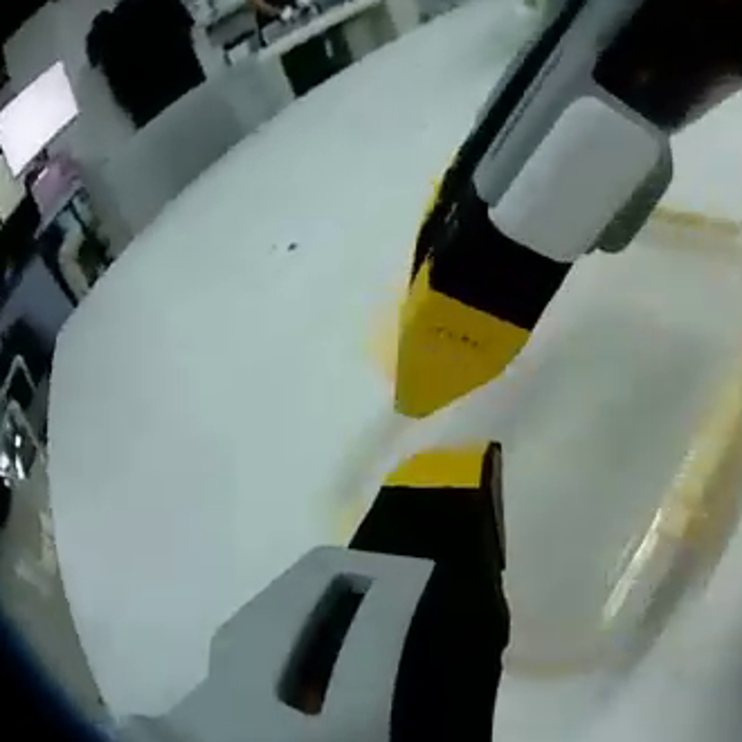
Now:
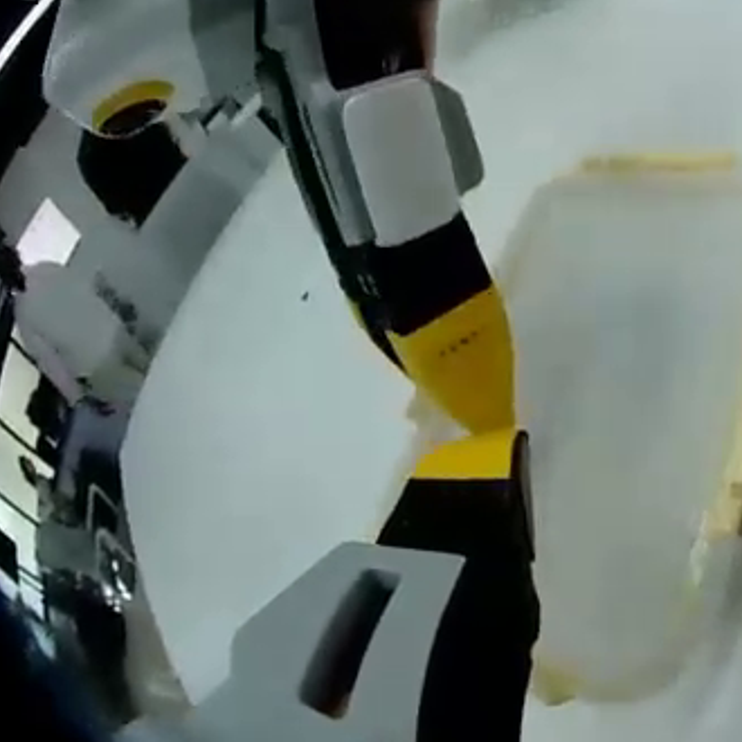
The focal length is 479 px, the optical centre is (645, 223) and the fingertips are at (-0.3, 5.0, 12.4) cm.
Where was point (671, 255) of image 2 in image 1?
[660, 295]
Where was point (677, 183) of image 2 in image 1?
[682, 236]
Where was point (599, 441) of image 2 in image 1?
[558, 447]
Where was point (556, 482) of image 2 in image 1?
[508, 478]
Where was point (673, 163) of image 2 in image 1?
[688, 218]
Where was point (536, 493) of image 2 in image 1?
[504, 502]
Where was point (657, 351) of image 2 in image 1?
[630, 377]
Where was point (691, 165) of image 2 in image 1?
[702, 224]
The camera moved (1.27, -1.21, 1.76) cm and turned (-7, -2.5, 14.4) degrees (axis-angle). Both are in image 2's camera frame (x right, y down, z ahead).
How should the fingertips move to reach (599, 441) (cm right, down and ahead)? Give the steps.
Same point in image 1: (558, 447)
Lens distortion: too large to triangulate
Estimated depth ≈ 19.1 cm
Right of the camera ≈ -2.0 cm
Down from the camera ≈ 9.4 cm
Offset = (right, down, depth) − fingertips = (-2.0, 9.4, 19.1) − (-0.3, 5.0, 12.4) = (-1.7, 4.4, 6.7) cm
Between the fingers? no
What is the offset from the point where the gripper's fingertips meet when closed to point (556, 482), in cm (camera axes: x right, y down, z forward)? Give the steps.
Same point in image 1: (508, 478)
Lens distortion: too large to triangulate
Estimated depth ≈ 18.4 cm
Right of the camera ≈ -3.9 cm
Down from the camera ≈ 11.3 cm
Offset = (right, down, depth) − fingertips = (-3.9, 11.3, 18.4) − (-0.3, 5.0, 12.4) = (-3.6, 6.3, 6.0) cm
Between the fingers? no
